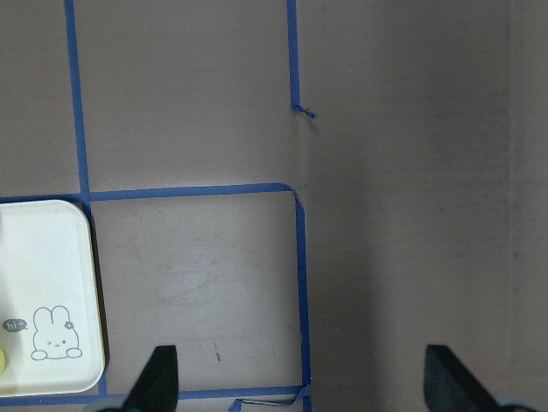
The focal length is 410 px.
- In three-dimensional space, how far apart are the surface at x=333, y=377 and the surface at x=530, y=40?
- around 0.437 metres
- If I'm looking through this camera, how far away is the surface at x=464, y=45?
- around 0.442 metres
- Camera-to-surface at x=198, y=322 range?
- around 0.470 metres
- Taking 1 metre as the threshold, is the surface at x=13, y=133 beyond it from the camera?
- nope
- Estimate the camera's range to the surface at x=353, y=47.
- around 0.442 metres
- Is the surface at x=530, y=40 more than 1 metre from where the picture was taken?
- nope
